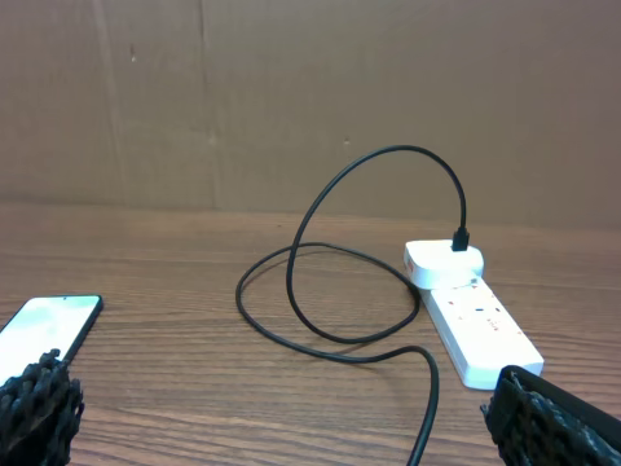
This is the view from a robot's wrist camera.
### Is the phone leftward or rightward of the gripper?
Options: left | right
left

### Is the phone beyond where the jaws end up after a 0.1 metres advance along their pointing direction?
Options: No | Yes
Yes

